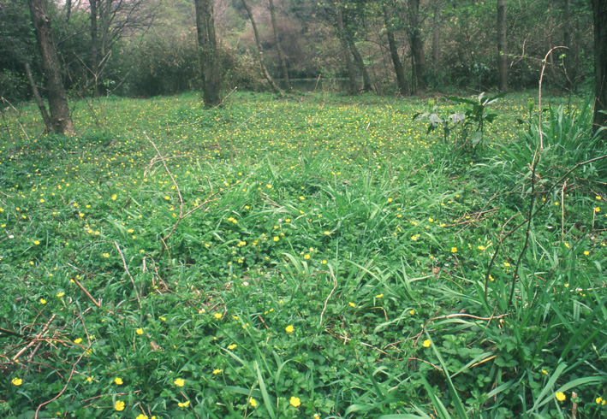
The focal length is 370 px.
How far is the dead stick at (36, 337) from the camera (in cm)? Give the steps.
Opposite edges: (56, 314), (12, 361)
Physical size: about 34.0 cm
Apparent size = sqrt((56 - 12)^2 + (361 - 314)^2) = 64 px
Depth = focal length * physical size / apparent size = 370 * 34.0 / 64 = 196.6 cm
